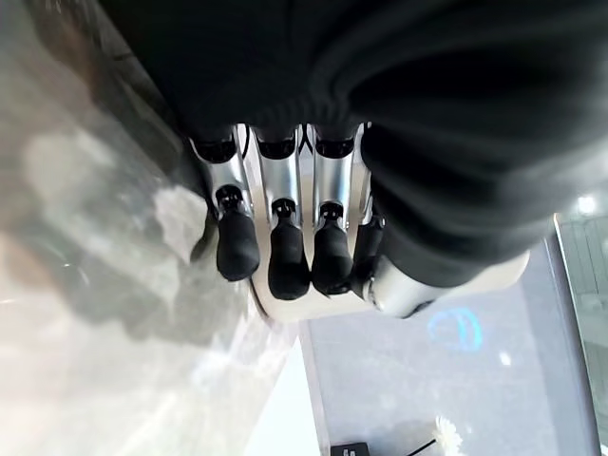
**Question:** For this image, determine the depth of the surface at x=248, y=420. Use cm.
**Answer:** Along the camera's viewing axis, the surface at x=248, y=420 is 13.5 cm out.

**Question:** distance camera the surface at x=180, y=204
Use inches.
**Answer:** The z-distance from the camera to the surface at x=180, y=204 is 4.0 in.

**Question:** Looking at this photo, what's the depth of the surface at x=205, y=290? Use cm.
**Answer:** The distance between the lens and the surface at x=205, y=290 is 11.6 cm.

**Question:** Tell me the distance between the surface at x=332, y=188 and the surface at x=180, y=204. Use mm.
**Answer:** A string stretched from the surface at x=332, y=188 to the surface at x=180, y=204 would measure 63 mm.

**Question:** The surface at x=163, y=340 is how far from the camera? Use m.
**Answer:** From where the picture was taken, the surface at x=163, y=340 is about 0.083 m away.

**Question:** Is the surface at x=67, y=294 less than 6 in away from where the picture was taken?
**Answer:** Yes

